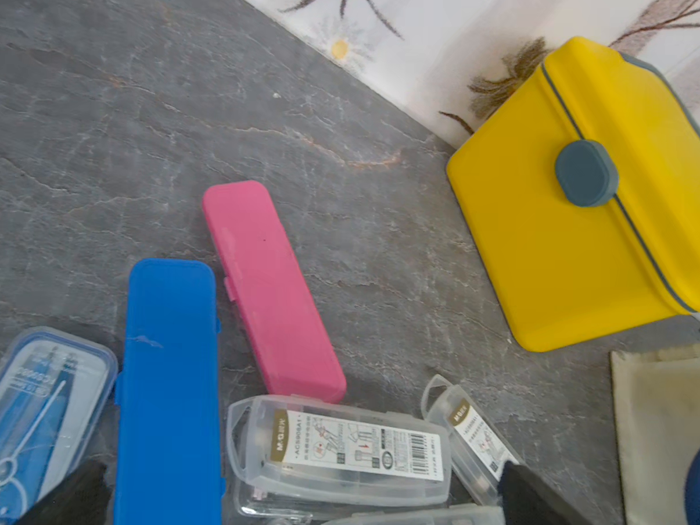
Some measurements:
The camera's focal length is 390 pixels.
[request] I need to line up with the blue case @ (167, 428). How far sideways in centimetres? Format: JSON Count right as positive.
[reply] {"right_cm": -6.8}
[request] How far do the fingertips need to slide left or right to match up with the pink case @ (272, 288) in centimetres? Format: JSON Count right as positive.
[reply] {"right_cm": -2.0}
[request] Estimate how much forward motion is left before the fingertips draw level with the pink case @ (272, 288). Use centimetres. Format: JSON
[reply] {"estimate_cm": 15.6}
